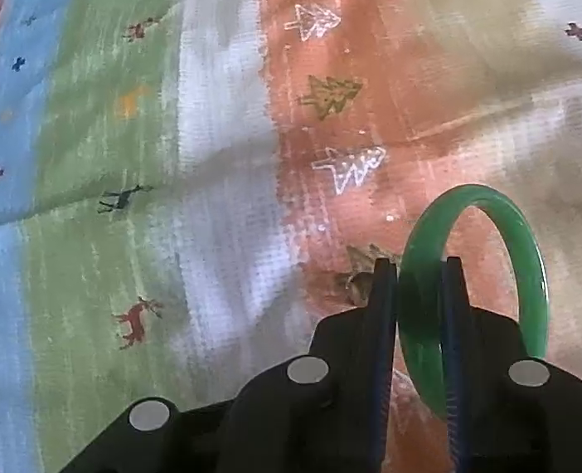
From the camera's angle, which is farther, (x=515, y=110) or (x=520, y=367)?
(x=515, y=110)

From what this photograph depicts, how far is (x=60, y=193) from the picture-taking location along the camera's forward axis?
0.334 metres

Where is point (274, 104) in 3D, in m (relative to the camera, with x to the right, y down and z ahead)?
(-0.013, -0.087, 0.335)

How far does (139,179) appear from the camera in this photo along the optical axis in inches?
12.79

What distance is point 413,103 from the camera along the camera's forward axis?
313 millimetres

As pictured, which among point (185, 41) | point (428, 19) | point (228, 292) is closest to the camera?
point (228, 292)

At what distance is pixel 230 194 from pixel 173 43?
0.155m

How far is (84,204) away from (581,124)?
0.330m

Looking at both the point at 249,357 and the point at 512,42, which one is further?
the point at 512,42

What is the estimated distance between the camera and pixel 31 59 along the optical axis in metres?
0.404

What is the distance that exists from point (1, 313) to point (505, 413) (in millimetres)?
334

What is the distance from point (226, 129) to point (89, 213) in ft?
0.356

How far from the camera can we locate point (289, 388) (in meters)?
0.079

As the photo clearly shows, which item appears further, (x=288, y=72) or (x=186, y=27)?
(x=186, y=27)

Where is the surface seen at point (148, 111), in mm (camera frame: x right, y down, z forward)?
(-104, -84, 347)

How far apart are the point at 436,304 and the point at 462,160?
195mm

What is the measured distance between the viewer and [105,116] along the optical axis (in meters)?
0.354

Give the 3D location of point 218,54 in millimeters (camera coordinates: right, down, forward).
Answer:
(-58, -131, 359)

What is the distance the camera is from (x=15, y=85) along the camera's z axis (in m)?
0.395

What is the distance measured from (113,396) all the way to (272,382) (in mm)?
228

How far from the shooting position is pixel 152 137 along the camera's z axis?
0.337 m

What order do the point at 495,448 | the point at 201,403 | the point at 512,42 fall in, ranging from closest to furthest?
the point at 495,448 < the point at 201,403 < the point at 512,42

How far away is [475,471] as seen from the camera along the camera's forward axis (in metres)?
0.065
